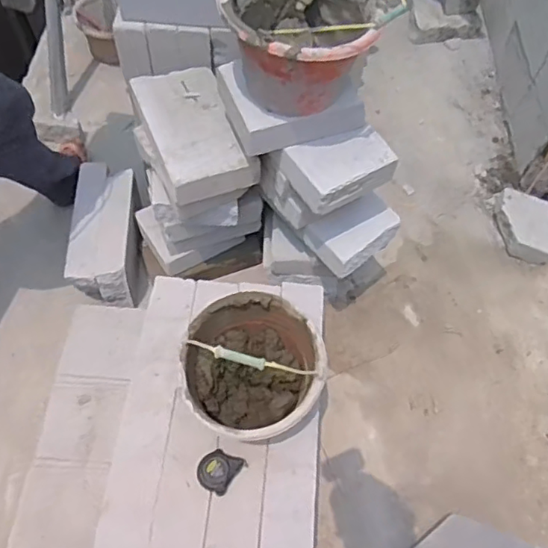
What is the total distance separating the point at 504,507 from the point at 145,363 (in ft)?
3.038

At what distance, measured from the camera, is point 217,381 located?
111.2cm

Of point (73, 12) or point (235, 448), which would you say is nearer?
point (235, 448)

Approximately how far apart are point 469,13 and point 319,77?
1413 mm

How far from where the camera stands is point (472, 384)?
1.514 m

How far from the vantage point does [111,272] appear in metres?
1.436

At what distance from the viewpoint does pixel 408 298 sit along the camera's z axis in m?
1.609

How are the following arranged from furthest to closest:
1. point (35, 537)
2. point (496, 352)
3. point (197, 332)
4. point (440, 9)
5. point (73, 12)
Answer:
1. point (440, 9)
2. point (73, 12)
3. point (496, 352)
4. point (35, 537)
5. point (197, 332)

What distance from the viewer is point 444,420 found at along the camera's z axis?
1.461m

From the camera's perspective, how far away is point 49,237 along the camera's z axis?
5.181 ft

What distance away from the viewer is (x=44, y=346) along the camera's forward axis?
1.483m

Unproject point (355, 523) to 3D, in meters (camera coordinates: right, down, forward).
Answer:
(0.187, 0.576, 1.328)

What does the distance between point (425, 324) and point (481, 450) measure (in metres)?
0.351

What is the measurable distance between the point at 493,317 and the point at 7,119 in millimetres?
1299

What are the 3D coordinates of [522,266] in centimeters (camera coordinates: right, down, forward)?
(71.5, -2.0, 165.4)

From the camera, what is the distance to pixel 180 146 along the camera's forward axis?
121.1 cm

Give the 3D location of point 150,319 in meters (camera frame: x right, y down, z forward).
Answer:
(-0.268, 0.098, 1.251)

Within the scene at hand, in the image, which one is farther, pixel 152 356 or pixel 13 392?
pixel 13 392

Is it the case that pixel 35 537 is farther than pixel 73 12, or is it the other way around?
pixel 73 12

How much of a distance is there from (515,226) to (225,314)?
98.8 centimetres

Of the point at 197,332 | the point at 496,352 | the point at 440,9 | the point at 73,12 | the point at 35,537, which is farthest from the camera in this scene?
the point at 440,9

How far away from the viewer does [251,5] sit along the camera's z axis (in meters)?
1.058

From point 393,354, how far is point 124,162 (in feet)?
3.490
